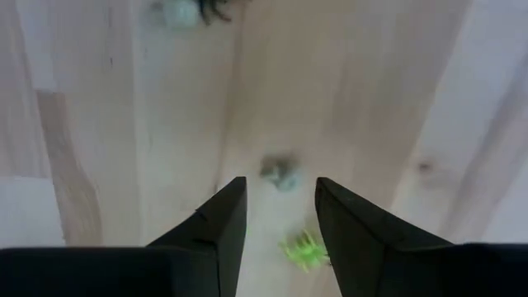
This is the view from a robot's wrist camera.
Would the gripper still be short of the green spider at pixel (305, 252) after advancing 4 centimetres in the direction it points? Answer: No
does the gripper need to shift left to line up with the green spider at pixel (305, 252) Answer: No
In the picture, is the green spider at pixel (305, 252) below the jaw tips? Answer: Yes
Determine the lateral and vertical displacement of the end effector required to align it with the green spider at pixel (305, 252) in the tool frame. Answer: Right by 1.5 centimetres, then down by 5.5 centimetres
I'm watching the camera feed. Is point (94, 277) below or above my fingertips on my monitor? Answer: Below
